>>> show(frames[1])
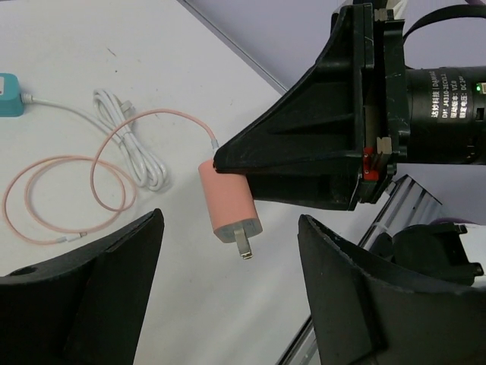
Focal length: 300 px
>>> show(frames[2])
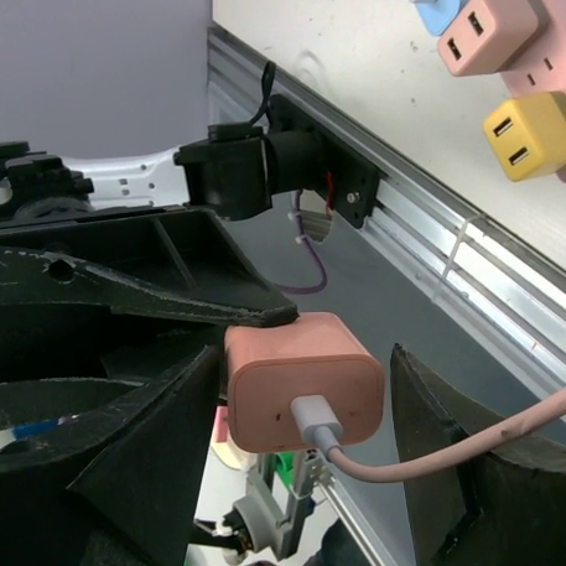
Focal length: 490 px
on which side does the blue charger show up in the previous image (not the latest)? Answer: left
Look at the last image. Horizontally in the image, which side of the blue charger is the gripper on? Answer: left
